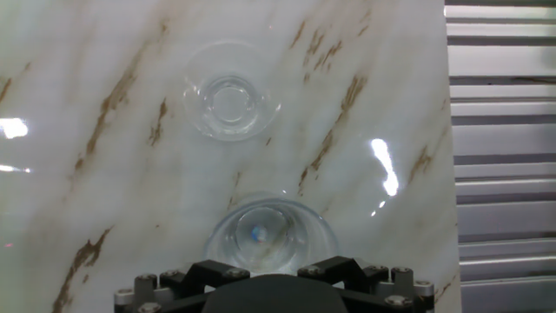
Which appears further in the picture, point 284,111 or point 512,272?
point 512,272

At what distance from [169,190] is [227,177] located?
53 mm

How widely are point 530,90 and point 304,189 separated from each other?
0.826ft

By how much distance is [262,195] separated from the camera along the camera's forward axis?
0.368 meters

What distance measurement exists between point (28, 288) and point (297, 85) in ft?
0.990

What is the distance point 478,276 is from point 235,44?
1.084 feet

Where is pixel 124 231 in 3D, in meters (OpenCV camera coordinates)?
(-0.140, 0.071, 0.354)

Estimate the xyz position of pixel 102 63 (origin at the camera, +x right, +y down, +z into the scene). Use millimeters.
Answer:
(-159, -79, 351)

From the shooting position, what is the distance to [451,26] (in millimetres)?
389

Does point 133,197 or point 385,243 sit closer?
point 133,197

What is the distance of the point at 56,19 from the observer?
34.7cm

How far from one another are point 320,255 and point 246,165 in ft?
0.357

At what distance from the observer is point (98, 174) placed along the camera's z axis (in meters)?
0.352

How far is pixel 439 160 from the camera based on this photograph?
38.7cm

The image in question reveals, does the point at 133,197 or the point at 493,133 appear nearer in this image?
the point at 133,197

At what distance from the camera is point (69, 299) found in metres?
0.351

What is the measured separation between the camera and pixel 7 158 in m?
0.344

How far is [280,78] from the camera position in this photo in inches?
14.51

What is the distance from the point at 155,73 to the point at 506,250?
38.5 centimetres

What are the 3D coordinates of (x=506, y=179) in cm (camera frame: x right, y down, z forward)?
(22.9, 2.7, 39.9)

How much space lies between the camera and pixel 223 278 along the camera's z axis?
0.529 ft
